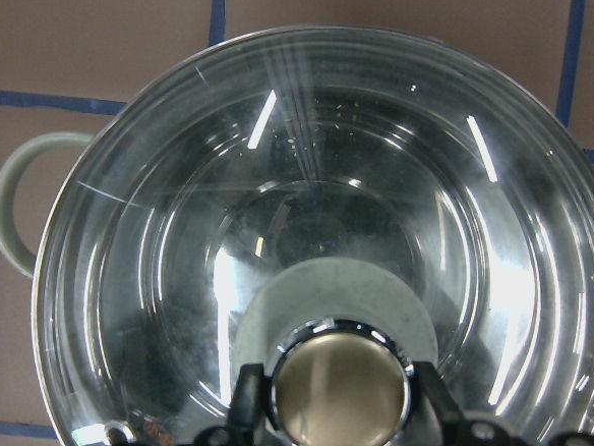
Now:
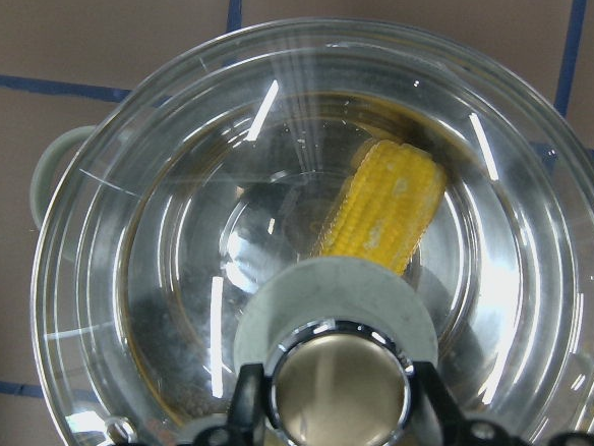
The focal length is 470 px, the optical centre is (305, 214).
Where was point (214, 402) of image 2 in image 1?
hidden
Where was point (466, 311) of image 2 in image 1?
[475, 325]
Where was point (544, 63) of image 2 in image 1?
[541, 62]
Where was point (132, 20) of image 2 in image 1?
[110, 27]
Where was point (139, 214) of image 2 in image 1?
[117, 227]
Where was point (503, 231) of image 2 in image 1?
[515, 237]
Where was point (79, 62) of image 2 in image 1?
[54, 72]
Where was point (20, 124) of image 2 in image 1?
out of view
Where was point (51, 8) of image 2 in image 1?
[23, 16]
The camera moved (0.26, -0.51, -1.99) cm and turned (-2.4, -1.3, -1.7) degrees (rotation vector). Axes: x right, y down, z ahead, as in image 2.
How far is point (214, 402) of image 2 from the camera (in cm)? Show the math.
Same point in image 1: hidden, so can't triangulate
Estimated depth ≈ 26.4 cm
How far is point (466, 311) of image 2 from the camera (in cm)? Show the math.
Same point in image 1: (475, 325)
Lens distortion: small
With the camera's turn undone = (475, 325) rotated by (2.4, 1.3, 1.7) degrees = (482, 310)
Parallax in x = 482 − 466 = 16 px
Pixels from centre = 482 − 305 = 177 px
Depth = (focal length × move right − pixels from centre × move ahead) / parallax = (470 × 0.26 − 177 × (-1.99)) / 16 = (122.2 − (-352.23)) / 16 = 474.43 / 16 = 29.7 cm
